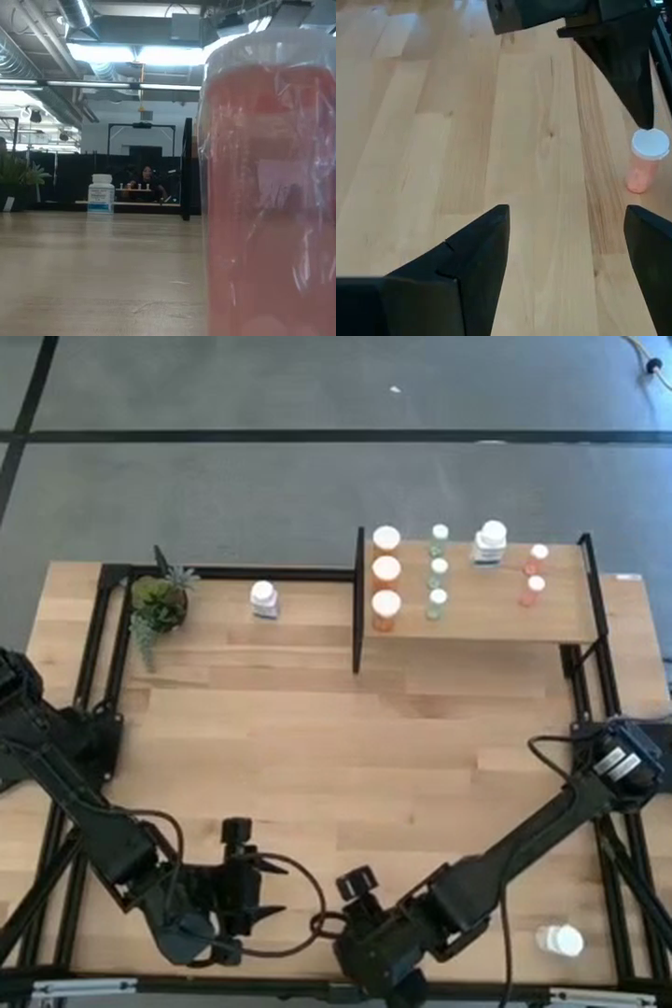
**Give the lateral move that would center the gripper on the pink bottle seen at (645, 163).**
right by 7.0 cm

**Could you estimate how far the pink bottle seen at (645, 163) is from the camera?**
22.8 cm

